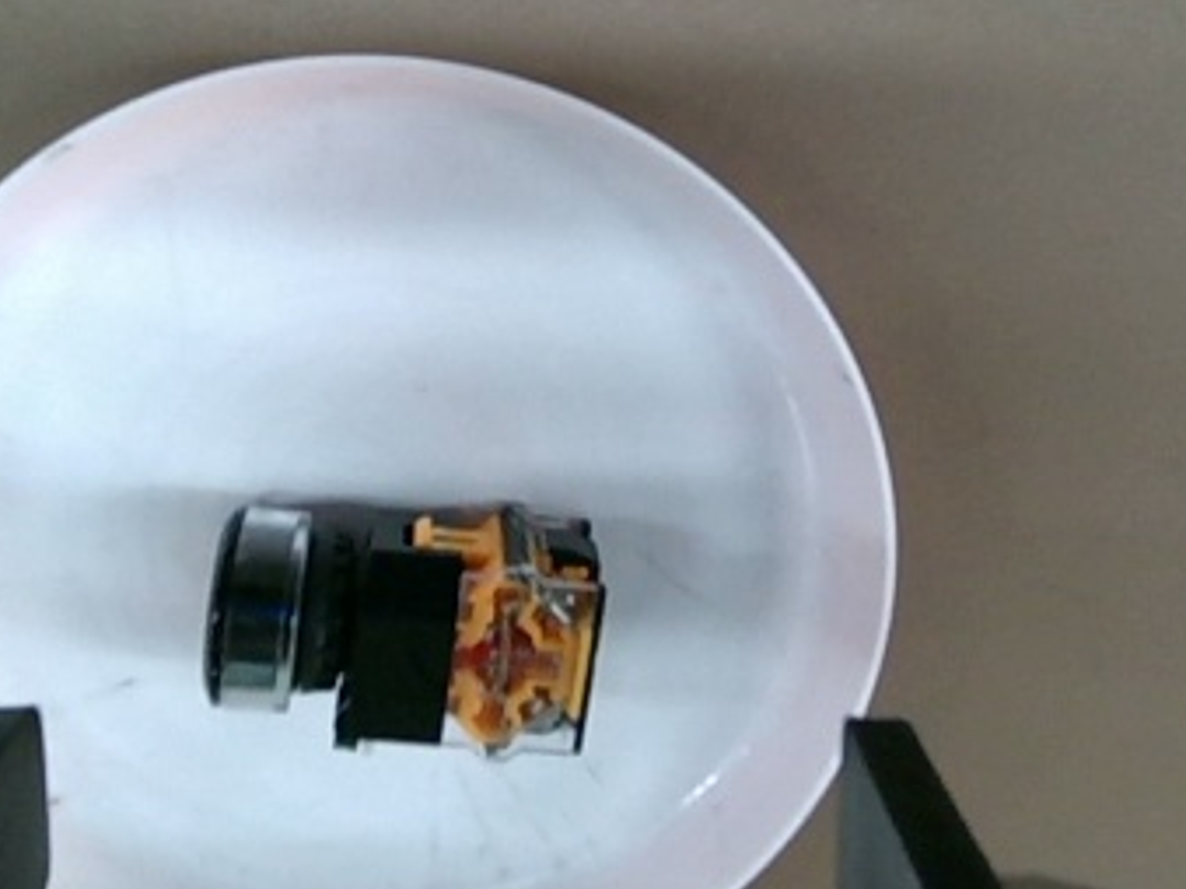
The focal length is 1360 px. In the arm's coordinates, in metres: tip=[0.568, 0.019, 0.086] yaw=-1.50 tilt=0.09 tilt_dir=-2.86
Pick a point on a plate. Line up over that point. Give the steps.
Plate: pixel (362, 288)
Spot straight below the gripper: (471, 480)
Offset right in the image ≈ -0.018 m
Offset up in the image ≈ 0.036 m
Image right, in the arm's axes = (cos(yaw), sin(yaw)) = (cos(-1.50), sin(-1.50)) = (0.071, -0.997)
Image up, in the arm's axes = (-sin(yaw), cos(yaw)) = (0.997, 0.071)
Move = offset right × image right + offset up × image up = -0.018 × (0.071, -0.997) + 0.036 × (0.997, 0.071) = (0.035, 0.021) m
Target = tip + move = (0.568, 0.019) + (0.035, 0.021) = (0.603, 0.040) m
Length of the move = √(0.035² + 0.021²) = 0.041 m
Lined up before the move (within 0.02 m)? 0.041 ≥ 0.02, so no
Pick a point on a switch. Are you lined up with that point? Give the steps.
Switch: pixel (411, 628)
Spot straight below the gripper: (471, 480)
Offset right in the image ≈ -0.009 m
Offset up in the image ≈ -0.015 m
Image right, in the arm's axes = (cos(yaw), sin(yaw)) = (cos(-1.50), sin(-1.50)) = (0.071, -0.997)
Image up, in the arm's axes = (-sin(yaw), cos(yaw)) = (0.997, 0.071)
Move = offset right × image right + offset up × image up = -0.009 × (0.071, -0.997) + (-0.015) × (0.997, 0.071) = (-0.016, 0.008) m
Target = tip + move = (0.568, 0.019) + (-0.016, 0.008) = (0.552, 0.027) m
Length of the move = √((-0.016)² + 0.008²) = 0.018 m
Lined up (within 0.02 m)? 0.018 < 0.02, so yes
